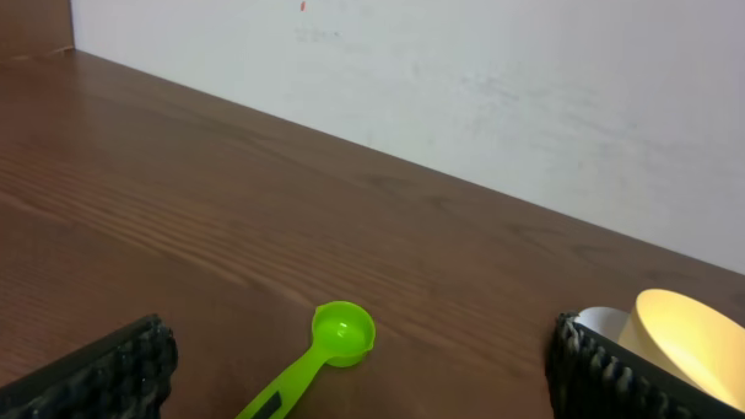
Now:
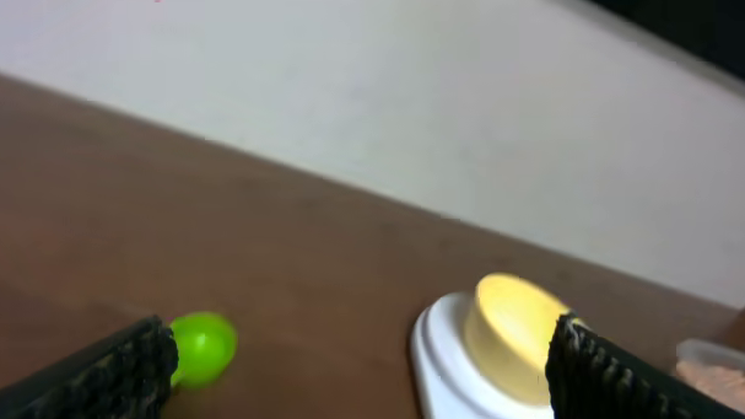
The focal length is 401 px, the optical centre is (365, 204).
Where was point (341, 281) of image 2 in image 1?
[473, 283]
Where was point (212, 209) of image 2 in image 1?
[348, 205]
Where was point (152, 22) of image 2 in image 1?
[299, 33]
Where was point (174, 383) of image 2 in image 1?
[321, 364]
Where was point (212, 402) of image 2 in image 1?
[355, 386]
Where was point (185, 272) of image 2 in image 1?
[327, 262]
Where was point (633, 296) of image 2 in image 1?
out of view
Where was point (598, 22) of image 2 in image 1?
out of view
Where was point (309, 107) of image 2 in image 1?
[440, 106]
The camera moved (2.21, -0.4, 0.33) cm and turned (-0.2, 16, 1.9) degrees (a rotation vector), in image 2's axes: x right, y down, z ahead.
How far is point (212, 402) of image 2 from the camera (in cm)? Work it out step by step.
Match in image 1: (355, 386)
Lens distortion: small
Corrected for the turn = (355, 386) rotated by (0.2, -16, -1.9) degrees = (246, 395)
Shift in x = 246 - 212 = 34 px
Pixels from centre = 246 - 365 = -119 px
Depth = (focal length * move right - pixels from centre * move ahead) / shift = (401 * 2.21 - (-119) * 0.33) / 34 = (886.21 - (-39.27)) / 34 = 925.48 / 34 = 27.2 cm
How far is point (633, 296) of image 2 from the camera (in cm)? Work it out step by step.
Match in image 1: out of view, so can't triangulate
Depth by eye ~ 70.8 cm
